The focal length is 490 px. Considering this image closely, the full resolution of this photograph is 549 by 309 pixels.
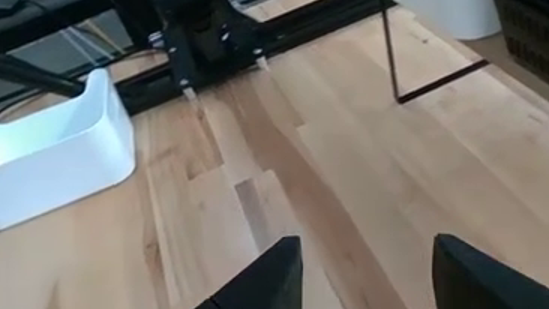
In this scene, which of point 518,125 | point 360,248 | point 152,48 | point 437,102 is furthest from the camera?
point 152,48

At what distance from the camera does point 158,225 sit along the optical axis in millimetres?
520

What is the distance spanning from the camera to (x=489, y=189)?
1.386ft

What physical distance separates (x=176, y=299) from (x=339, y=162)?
0.209 meters

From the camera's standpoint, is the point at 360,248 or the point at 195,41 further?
the point at 195,41

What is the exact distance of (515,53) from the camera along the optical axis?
29.9cm

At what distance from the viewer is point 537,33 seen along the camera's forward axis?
261mm

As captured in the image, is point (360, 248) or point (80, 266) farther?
point (80, 266)

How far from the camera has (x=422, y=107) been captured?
0.537m

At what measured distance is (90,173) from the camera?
0.575 m

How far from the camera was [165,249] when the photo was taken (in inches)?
19.31

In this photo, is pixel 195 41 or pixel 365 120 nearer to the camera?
pixel 365 120

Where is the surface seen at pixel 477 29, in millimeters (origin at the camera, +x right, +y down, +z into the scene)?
(144, -89, 333)

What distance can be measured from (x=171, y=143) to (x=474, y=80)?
1.233 ft

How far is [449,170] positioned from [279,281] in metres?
0.411

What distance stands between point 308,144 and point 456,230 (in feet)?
0.660

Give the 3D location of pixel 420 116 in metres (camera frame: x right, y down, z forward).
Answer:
(0.162, -0.042, 0.525)

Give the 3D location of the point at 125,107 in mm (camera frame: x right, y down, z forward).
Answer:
(-205, -65, 706)

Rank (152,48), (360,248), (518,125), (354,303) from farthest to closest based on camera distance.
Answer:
1. (152,48)
2. (518,125)
3. (360,248)
4. (354,303)

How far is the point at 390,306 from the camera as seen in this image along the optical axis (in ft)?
1.209

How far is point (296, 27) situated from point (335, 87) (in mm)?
168

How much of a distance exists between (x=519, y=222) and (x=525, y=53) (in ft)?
0.542

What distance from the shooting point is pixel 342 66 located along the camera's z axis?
647 millimetres
